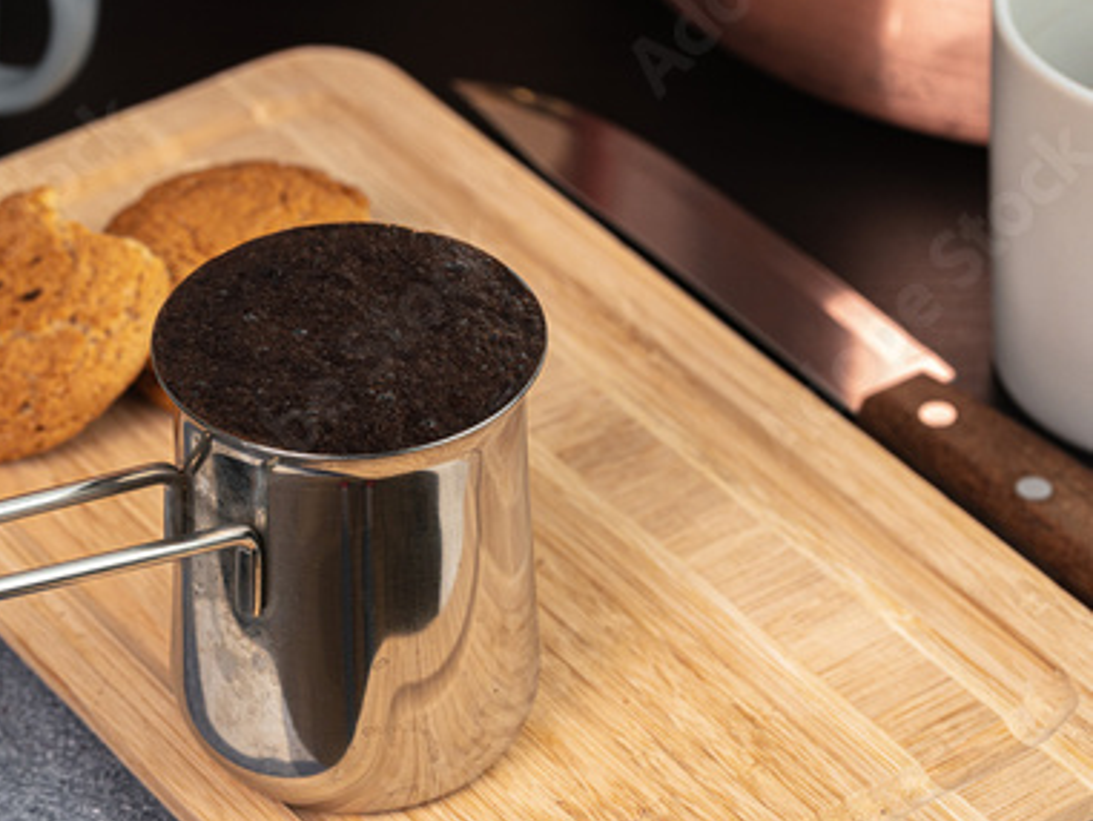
The estimate for the length of the dark coffee grounds located at (348, 340) is 7.5 cm.
In camera coordinates, the dark coffee grounds located at (348, 340) has a depth of 59.4 cm.
The estimated depth of the round cookie located at (24, 331) from the camera is 69.4 cm.
